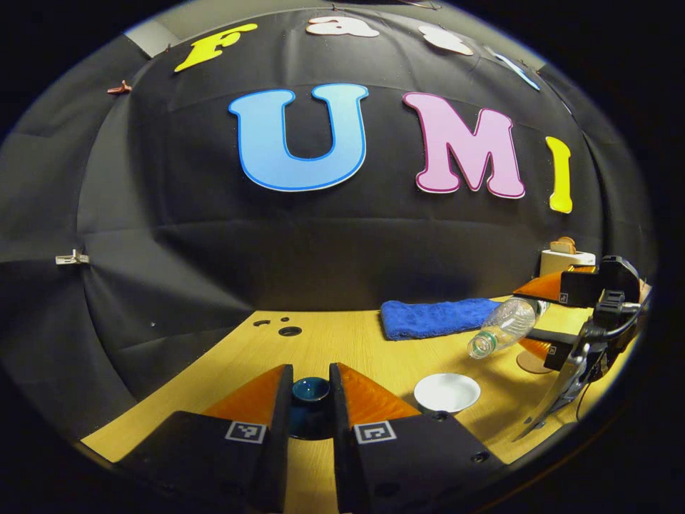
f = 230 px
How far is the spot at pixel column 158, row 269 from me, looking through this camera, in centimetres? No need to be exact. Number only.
51
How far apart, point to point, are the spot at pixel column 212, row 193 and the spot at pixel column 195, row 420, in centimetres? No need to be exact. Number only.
56
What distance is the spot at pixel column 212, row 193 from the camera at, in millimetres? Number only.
483
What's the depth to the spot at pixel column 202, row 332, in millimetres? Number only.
590
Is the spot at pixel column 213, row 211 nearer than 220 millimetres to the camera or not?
no
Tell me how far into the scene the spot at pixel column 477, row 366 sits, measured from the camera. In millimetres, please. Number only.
307
